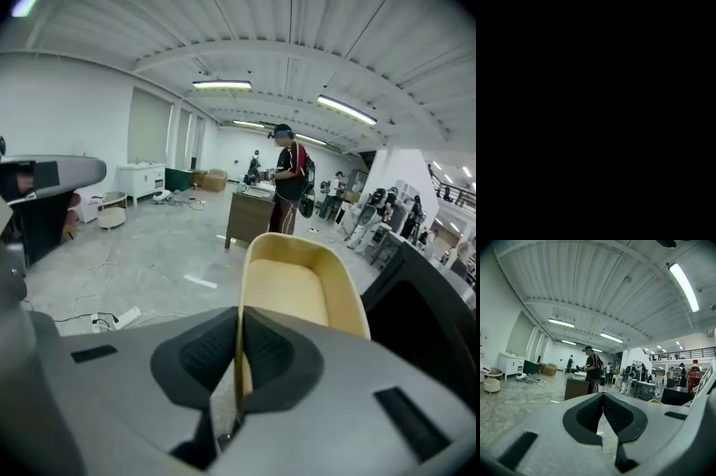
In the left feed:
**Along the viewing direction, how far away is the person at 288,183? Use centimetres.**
It's 150.8 cm away.

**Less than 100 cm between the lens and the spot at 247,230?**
Nope.

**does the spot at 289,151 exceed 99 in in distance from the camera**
Nope.

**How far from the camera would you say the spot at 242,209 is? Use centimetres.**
The camera is 156.6 cm from the spot at 242,209.

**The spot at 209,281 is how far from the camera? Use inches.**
Approximately 53.4 in.

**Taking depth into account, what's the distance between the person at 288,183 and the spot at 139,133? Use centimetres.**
~355.5 cm

